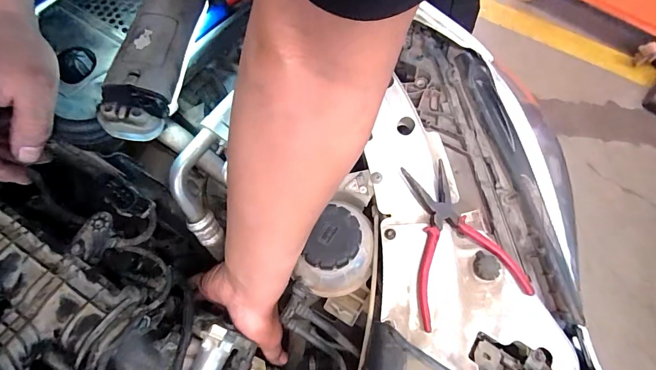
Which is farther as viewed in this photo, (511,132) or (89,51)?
(511,132)

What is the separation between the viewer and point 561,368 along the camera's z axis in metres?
0.369

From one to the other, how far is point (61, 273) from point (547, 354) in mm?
538

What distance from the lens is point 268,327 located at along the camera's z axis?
0.398 meters

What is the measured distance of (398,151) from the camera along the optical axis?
42.8cm

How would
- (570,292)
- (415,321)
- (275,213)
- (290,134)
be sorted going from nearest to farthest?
1. (290,134)
2. (275,213)
3. (415,321)
4. (570,292)

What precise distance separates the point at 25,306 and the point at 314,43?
43.3cm

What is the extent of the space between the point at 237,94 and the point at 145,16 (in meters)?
0.145

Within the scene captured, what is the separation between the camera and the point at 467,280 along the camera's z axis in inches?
15.21

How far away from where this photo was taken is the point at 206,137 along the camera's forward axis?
378 mm

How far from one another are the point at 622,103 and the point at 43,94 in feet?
6.555

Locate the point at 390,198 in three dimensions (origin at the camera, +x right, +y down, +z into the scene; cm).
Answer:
(7.1, 1.5, 41.1)

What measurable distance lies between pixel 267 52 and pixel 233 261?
0.212 m

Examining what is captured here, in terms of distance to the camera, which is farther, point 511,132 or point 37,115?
point 511,132

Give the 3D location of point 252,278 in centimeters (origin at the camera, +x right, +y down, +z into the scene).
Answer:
(-7.5, 9.3, 35.8)

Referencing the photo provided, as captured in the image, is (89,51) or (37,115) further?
(89,51)

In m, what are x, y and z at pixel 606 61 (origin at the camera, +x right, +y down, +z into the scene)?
(1.254, -0.554, 1.624)

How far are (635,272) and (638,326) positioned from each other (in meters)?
0.185

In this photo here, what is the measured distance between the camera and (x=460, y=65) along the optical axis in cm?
46.5

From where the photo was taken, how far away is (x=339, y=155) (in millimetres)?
260

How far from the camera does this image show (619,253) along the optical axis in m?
1.347

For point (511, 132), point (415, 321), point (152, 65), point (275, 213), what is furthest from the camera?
point (511, 132)

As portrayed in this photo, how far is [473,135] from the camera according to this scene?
0.452 m
